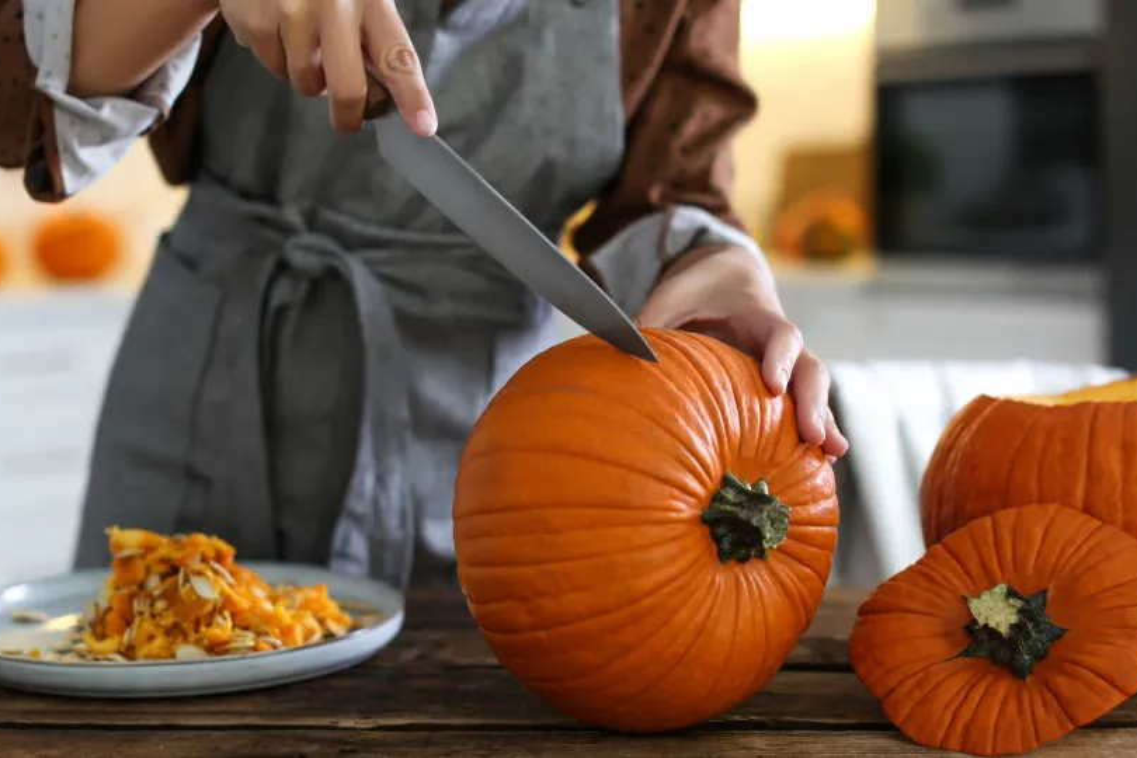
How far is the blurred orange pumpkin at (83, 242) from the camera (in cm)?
352.5
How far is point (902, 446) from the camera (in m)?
1.714
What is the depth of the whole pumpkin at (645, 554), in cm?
69.1
